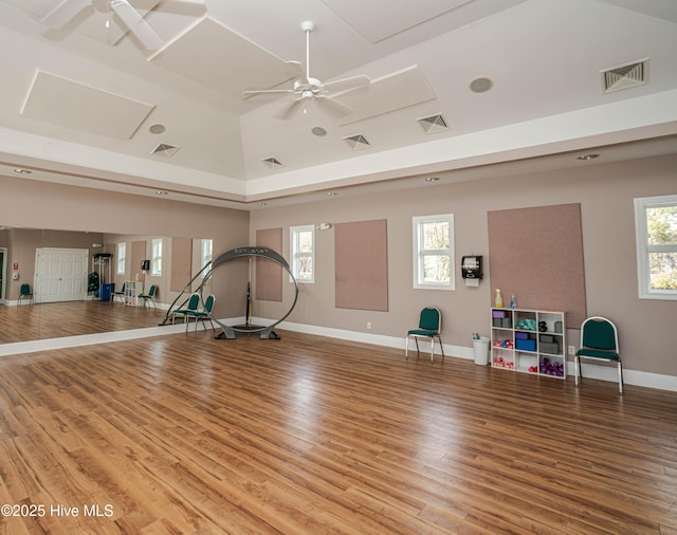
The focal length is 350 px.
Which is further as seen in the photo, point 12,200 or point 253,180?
point 253,180

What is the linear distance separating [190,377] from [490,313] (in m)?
4.68

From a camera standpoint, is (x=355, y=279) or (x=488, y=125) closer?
(x=488, y=125)

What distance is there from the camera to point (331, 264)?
7621 mm

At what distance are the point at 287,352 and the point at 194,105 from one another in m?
4.30

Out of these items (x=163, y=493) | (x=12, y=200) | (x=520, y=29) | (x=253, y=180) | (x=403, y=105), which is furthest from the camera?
(x=253, y=180)

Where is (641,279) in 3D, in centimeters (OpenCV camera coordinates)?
(401, 16, 457)

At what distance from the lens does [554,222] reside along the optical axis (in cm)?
516

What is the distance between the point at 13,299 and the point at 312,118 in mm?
6033

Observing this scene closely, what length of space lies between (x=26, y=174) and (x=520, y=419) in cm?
773

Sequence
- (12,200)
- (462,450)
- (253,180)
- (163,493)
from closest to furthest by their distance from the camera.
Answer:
(163,493) < (462,450) < (12,200) < (253,180)

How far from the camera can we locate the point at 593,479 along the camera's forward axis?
2.50 metres

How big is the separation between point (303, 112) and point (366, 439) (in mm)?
4562

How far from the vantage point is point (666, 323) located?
4.42 meters

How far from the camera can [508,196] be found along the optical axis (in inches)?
219

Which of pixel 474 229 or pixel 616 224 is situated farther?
pixel 474 229

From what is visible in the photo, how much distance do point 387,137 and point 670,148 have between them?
3555 millimetres

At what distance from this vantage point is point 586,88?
393 centimetres

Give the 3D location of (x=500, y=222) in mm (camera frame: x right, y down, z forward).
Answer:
(2634, -729, 5605)

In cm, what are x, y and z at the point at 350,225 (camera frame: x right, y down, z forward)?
(26, -89, 733)

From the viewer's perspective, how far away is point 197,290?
8.11 meters

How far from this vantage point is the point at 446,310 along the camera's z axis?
19.9 feet

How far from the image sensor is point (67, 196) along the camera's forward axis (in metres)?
6.19
